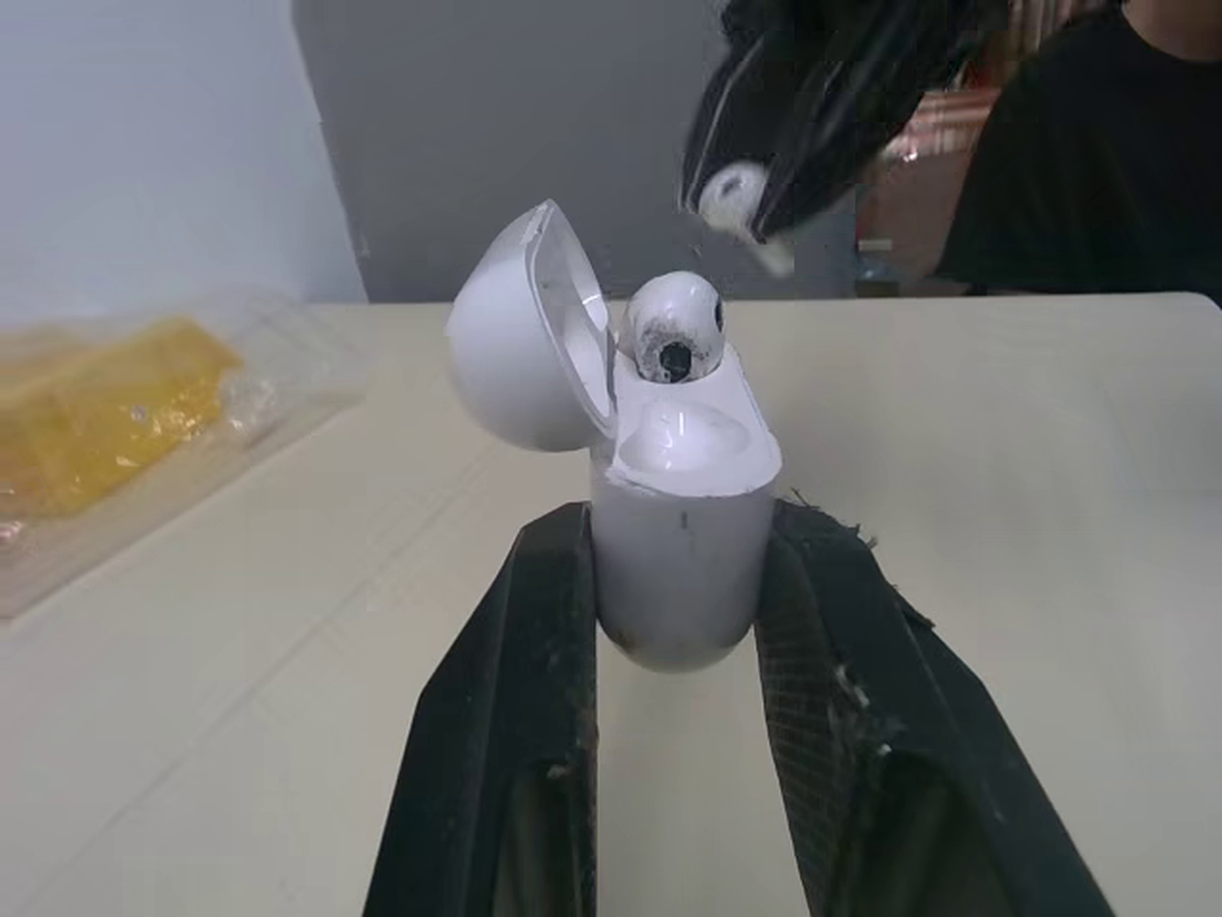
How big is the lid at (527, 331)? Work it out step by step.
Physical size ≈ 2.7 cm
Opposite edges: (508, 226), (550, 450)
Size in pixels = sqrt((550 - 508)^2 + (450 - 226)^2) = 228 px
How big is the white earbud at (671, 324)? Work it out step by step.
Physical size ≈ 1.3 cm
Opposite edges: (671, 274), (671, 383)
Size in pixels = 383 - 274 = 109 px
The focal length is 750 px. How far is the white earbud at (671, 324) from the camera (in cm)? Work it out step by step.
Distance = focal length * physical size / size in pixels = 750 * 1.3 / 109 = 8.9 cm
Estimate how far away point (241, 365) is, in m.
0.480
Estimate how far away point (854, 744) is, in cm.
6.1
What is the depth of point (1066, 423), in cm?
36.4
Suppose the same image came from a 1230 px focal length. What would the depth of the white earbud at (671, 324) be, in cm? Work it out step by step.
Distance = focal length * physical size / size in pixels = 1230 * 1.3 / 109 = 14.7 cm
